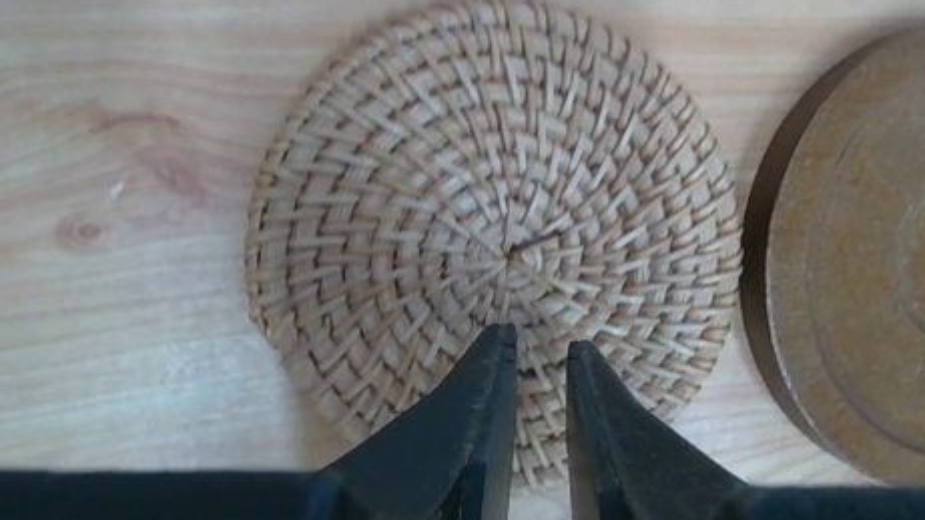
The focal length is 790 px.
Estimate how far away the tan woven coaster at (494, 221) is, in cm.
16.0
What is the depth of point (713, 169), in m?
0.164
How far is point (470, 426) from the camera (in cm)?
9.6
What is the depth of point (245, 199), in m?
0.149
